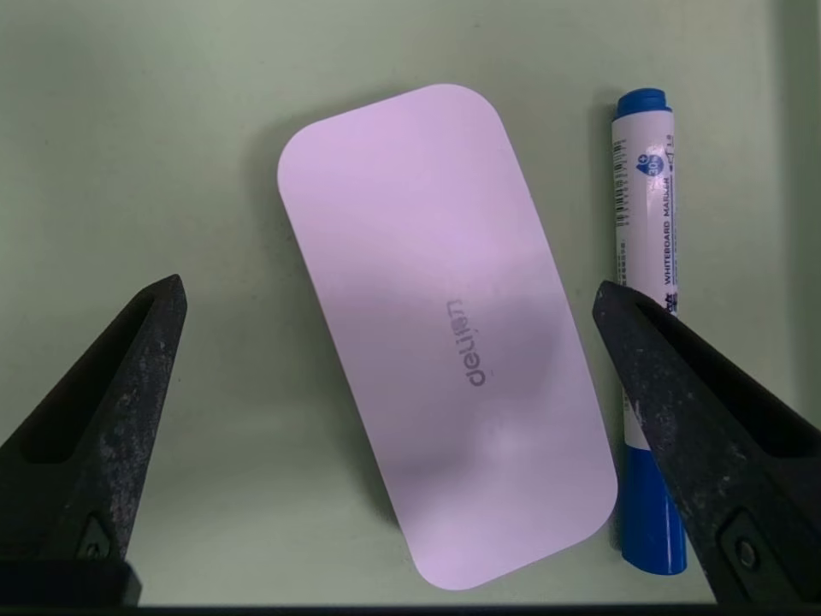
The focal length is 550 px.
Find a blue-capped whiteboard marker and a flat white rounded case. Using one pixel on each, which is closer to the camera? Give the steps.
Blue-capped whiteboard marker: at (646, 257), depth ≈ 16.1 cm
Flat white rounded case: at (450, 334), depth ≈ 13.7 cm
Compare the depths: 13.7 < 16.1
Closer to the camera: flat white rounded case
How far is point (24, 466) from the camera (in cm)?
7.2
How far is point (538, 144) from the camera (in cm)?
17.1
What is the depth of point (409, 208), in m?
0.14
